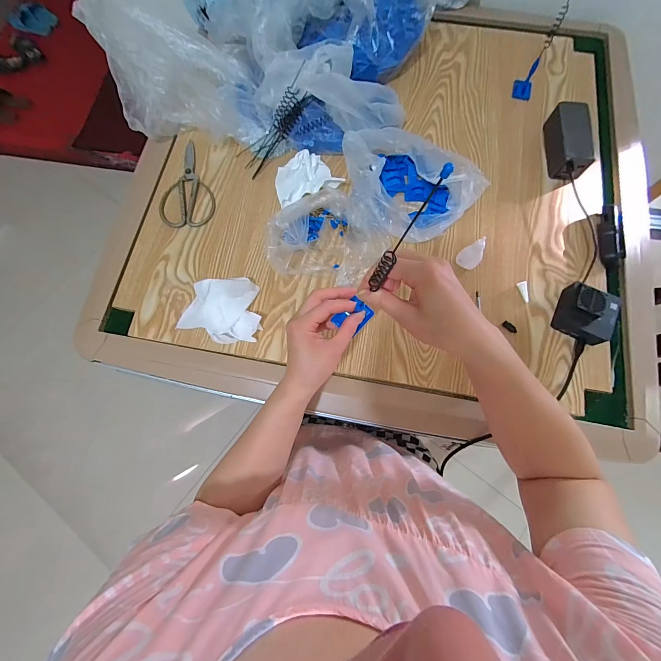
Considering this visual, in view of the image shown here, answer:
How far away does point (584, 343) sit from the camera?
1.679 feet

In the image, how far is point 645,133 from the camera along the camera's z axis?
1.12 meters

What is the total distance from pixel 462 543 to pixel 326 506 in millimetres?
125

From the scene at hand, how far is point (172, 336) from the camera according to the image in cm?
52.2

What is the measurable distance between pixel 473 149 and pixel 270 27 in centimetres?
41.4

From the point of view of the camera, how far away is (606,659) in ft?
0.63

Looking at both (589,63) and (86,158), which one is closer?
(589,63)

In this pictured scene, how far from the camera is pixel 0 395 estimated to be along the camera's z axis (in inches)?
53.06

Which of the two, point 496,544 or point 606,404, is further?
point 606,404

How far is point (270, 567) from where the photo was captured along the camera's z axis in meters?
0.24

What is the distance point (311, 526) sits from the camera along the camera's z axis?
0.949 feet

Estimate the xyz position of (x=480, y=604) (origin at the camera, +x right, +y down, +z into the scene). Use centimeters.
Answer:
(10.6, 19.4, 23.2)

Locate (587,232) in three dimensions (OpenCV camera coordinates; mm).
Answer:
(443, -169, 564)

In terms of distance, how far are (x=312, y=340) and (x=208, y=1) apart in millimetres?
756

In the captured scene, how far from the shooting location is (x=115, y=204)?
6.345ft

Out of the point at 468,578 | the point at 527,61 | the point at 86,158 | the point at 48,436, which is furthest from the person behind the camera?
the point at 86,158

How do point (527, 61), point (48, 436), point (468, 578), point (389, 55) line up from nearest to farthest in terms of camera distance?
1. point (468, 578)
2. point (389, 55)
3. point (527, 61)
4. point (48, 436)

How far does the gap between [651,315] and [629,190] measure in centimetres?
24.2

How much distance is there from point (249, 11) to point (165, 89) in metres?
0.20

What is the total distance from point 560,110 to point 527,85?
10.1 centimetres

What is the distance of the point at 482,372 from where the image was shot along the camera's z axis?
0.30 m

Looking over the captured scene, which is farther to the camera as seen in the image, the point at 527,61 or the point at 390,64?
the point at 527,61

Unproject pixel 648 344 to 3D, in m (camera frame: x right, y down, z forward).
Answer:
(0.513, 0.022, 0.527)
